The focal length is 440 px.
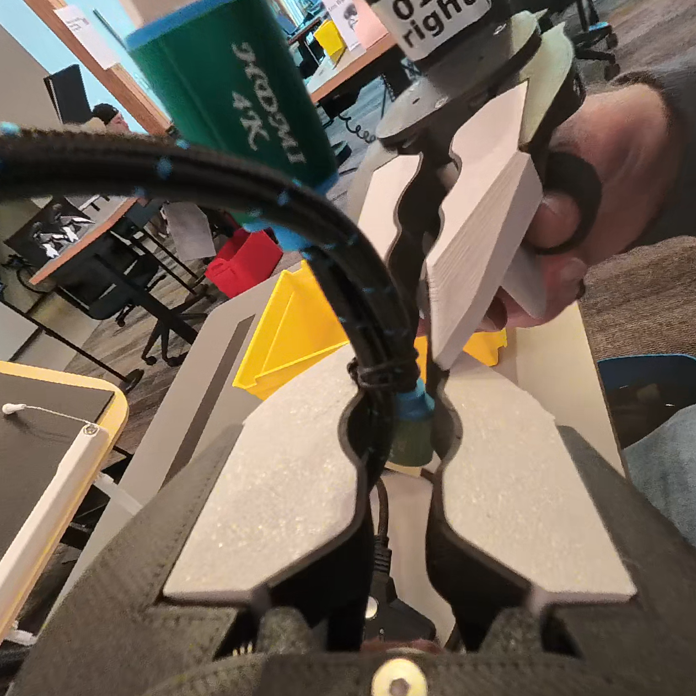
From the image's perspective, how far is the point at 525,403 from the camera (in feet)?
0.31

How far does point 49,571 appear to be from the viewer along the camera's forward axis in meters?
2.27

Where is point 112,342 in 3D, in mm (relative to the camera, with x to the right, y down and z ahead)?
(-2179, -10, 4580)

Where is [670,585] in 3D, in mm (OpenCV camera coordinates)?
(46, 34, 55)

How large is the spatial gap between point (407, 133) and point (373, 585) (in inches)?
11.33

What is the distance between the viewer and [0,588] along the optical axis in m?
0.36

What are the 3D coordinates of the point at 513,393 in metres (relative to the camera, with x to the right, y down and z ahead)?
(0.039, 0.011, 0.098)

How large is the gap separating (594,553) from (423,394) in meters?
0.06

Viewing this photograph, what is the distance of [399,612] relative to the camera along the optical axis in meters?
0.30

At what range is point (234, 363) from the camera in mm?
820

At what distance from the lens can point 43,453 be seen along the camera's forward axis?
45.6cm

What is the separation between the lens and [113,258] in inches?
121.84

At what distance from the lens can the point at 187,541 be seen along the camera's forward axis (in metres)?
0.07

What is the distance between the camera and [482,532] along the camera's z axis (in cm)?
6.6

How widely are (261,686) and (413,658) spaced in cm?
1.7
